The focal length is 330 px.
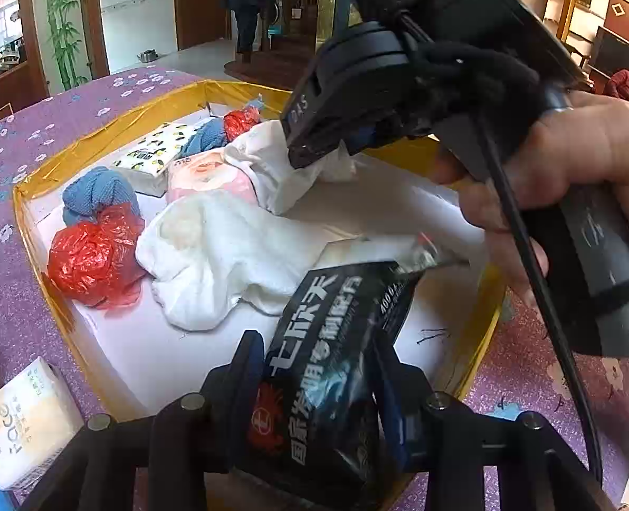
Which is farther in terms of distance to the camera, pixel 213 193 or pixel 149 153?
pixel 149 153

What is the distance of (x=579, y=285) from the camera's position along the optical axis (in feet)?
0.263

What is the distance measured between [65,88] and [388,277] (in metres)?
1.433

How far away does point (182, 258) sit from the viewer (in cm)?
15.3

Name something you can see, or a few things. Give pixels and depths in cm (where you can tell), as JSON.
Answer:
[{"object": "pink tissue pack", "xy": [206, 173], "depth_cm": 19.7}, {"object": "white towel", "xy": [222, 258], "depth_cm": 14.4}, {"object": "yellow-edged white tray", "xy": [31, 226]}, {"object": "black printed packet", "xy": [337, 310], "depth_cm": 11.2}, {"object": "cloth", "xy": [274, 167], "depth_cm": 19.2}]

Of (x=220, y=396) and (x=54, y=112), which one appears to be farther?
(x=54, y=112)

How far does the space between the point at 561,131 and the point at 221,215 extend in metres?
0.144

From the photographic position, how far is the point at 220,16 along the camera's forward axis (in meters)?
3.788

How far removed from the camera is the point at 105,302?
15.3 centimetres

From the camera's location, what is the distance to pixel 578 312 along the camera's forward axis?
3.21 inches

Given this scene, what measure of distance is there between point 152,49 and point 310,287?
194.22 inches

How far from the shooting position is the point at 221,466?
0.063m

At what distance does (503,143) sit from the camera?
9.0cm

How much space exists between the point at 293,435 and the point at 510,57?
126 millimetres

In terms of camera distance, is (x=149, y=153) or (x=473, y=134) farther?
(x=149, y=153)

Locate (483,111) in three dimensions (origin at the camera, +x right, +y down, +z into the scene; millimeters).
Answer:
(54, -46, 85)

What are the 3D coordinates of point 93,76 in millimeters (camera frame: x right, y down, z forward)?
(-885, -712, 924)

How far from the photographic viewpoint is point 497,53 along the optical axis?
6.3 centimetres
